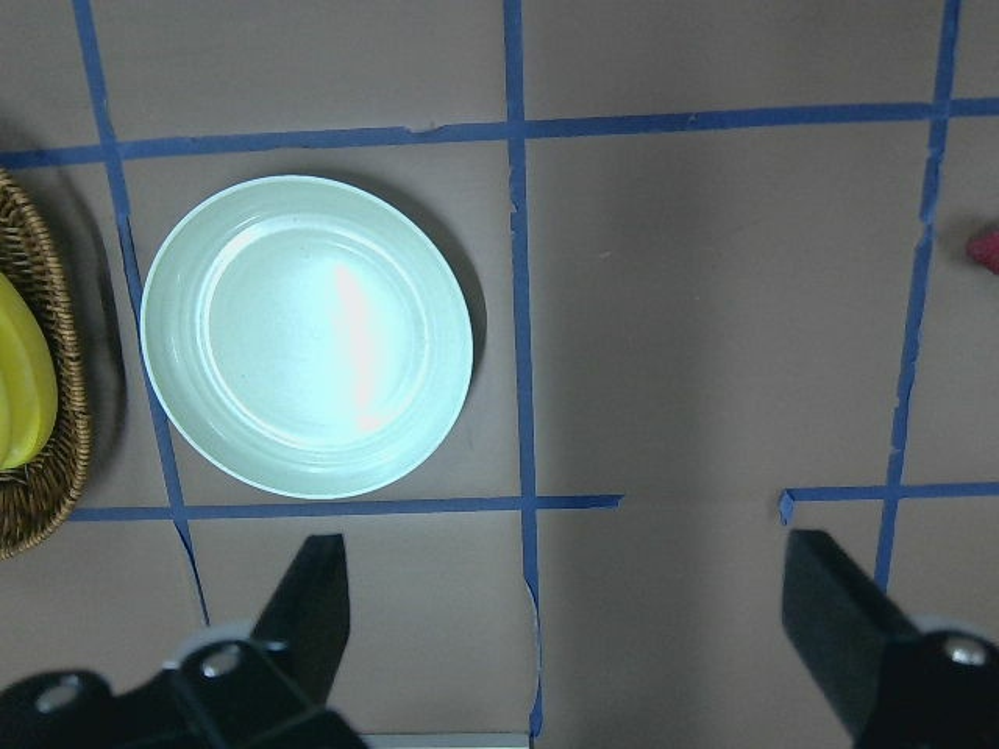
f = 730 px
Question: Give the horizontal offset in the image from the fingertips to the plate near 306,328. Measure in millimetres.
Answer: 145 mm to the left

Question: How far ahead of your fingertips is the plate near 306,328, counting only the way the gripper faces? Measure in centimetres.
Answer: 29.5 cm

